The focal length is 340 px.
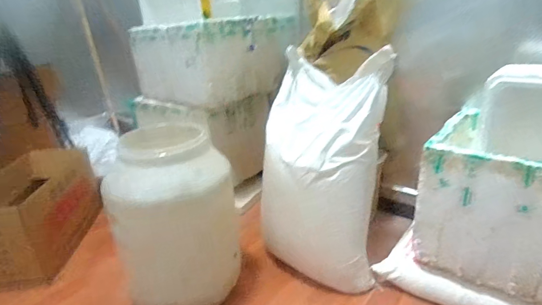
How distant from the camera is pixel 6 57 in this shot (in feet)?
5.627

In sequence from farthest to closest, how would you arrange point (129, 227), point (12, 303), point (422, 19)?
point (422, 19), point (12, 303), point (129, 227)

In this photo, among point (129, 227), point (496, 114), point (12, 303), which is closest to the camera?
point (496, 114)

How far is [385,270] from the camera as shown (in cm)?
118.9

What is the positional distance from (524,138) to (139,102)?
1700mm

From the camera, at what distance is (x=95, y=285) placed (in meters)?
1.386

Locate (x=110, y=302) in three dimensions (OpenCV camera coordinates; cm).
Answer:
(-61.5, 57.5, 130.5)

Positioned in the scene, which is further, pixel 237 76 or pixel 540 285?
pixel 237 76

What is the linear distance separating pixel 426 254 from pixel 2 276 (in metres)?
1.481

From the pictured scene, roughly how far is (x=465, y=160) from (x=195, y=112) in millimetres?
1140

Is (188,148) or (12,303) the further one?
(12,303)

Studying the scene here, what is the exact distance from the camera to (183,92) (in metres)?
1.673

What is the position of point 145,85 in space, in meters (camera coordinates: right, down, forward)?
(-0.656, -0.349, 1.798)

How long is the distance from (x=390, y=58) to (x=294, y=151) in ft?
1.350

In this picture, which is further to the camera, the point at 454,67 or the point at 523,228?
the point at 454,67

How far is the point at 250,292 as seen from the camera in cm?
121.0

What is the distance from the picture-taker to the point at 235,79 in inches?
59.93

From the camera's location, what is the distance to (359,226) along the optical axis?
3.783 feet

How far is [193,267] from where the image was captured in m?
0.997

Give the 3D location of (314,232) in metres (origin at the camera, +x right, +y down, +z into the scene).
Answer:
(0.144, 0.264, 1.136)

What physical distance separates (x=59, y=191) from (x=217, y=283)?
0.893 metres

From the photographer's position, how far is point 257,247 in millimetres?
1456

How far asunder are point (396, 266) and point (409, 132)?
700mm
